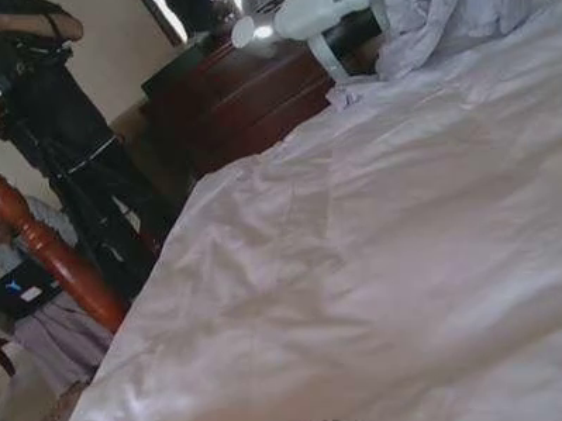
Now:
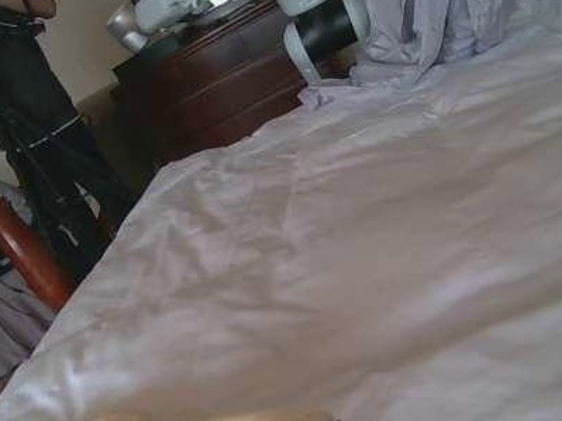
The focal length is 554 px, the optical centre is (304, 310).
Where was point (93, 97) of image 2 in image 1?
[125, 115]
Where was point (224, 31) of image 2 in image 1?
hidden
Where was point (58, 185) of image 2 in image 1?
[100, 206]
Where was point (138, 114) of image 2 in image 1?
[169, 127]
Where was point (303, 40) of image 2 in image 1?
[325, 36]
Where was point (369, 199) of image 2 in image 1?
[411, 201]
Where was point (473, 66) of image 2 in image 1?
[506, 49]
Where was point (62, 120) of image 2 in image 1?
[98, 142]
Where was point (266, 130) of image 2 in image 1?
[298, 134]
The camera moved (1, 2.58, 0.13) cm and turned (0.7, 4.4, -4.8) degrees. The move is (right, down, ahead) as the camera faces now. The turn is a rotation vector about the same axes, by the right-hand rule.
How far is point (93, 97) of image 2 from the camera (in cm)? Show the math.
Same point in image 1: (125, 115)
Lens distortion: small
Without the rotation = (125, 115) rotated by (-0.7, -4.4, 4.8) degrees = (95, 101)
Shift in y = 101 - 97 = 4 px, too small to triangulate
Estimated depth ~ 282.4 cm
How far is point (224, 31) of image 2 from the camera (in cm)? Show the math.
Same point in image 1: hidden, so can't triangulate
Estimated depth ~ 277.4 cm
